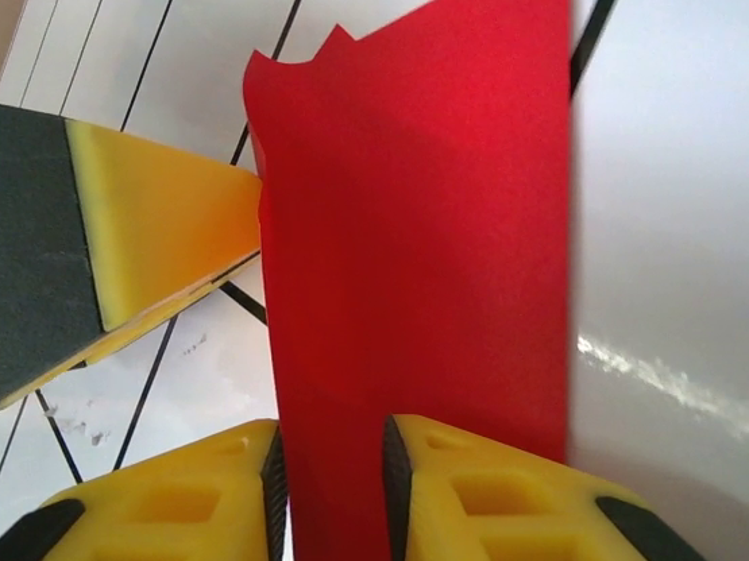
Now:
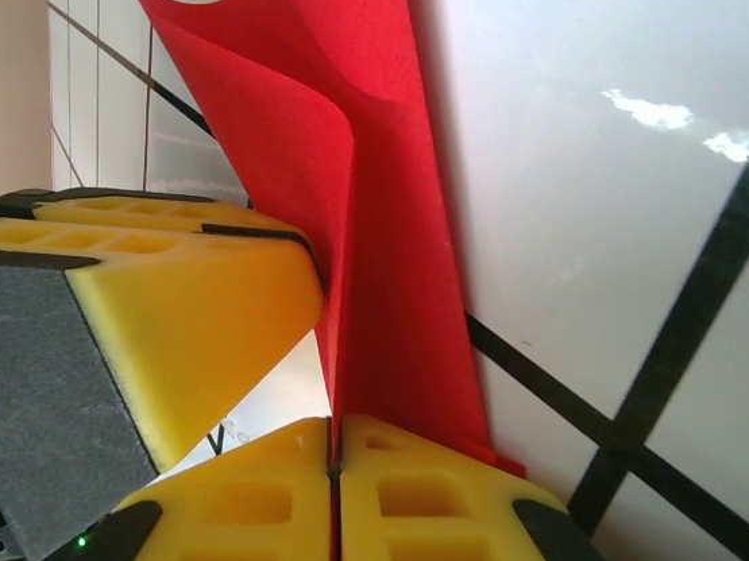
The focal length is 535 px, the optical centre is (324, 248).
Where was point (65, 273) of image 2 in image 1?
moved
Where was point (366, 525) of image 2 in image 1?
on the gripper
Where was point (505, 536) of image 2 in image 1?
on the gripper
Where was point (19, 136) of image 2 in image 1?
out of view
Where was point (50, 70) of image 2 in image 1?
out of view
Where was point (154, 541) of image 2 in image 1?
on the gripper
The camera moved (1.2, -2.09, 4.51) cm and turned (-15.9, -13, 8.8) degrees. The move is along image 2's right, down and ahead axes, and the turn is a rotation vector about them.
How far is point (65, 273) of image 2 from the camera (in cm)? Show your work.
In image 1: it moved, so can't triangulate
Depth by eye ≈ 7.4 cm
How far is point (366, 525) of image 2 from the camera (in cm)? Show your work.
In image 1: it moves with the camera, so can't triangulate
Depth by eye ≈ 5.8 cm
